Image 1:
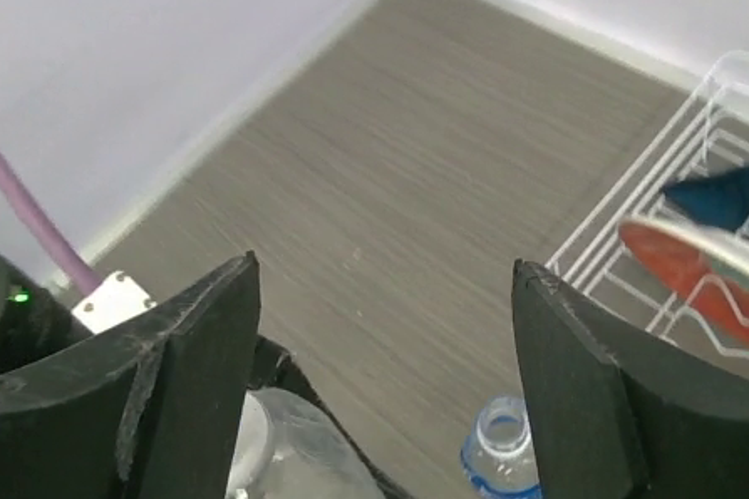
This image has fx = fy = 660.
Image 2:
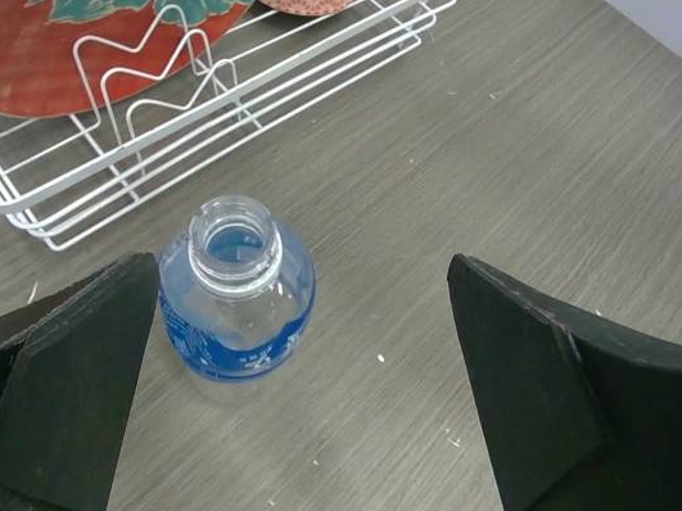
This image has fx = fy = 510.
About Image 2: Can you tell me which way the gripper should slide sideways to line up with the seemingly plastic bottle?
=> left
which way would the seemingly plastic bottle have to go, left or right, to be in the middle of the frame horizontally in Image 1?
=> left
